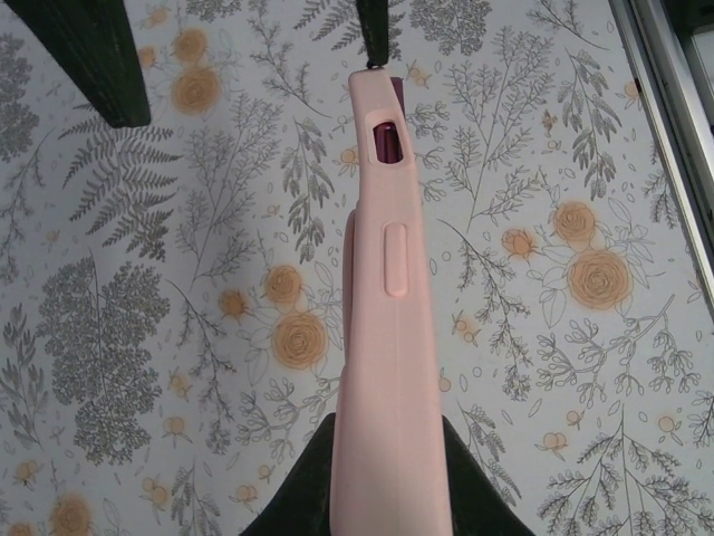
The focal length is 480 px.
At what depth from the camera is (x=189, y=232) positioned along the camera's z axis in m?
0.364

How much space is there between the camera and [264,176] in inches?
14.21

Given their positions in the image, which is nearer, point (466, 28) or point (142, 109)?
point (142, 109)

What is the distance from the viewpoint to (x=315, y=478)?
2.62 inches

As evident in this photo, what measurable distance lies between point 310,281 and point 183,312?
3.80 inches

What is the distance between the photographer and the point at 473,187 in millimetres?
332

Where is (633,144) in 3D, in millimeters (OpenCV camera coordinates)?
(187, -83, 317)

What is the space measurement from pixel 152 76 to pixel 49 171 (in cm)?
11.2

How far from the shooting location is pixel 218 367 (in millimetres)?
342

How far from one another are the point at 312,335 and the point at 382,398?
0.890 ft

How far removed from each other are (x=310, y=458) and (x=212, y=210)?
1.037ft

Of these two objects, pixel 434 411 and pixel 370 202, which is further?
pixel 370 202

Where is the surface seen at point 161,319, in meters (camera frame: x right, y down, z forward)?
(-0.142, 0.038, 0.356)

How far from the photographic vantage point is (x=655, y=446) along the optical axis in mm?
285

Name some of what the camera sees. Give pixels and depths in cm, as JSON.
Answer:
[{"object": "case", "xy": [389, 335], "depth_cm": 7.1}]

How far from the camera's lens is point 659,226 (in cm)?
30.5

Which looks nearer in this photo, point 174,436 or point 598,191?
point 598,191

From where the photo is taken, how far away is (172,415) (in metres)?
0.342
